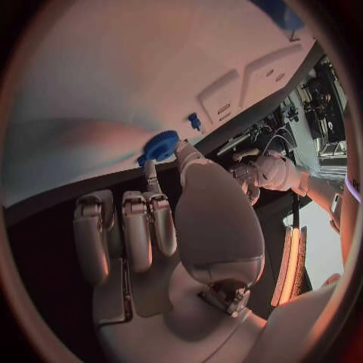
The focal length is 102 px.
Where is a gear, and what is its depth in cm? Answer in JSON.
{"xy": [159, 146], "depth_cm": 14.8}
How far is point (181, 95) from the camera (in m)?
0.088
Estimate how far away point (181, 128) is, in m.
0.159
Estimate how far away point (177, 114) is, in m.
0.118
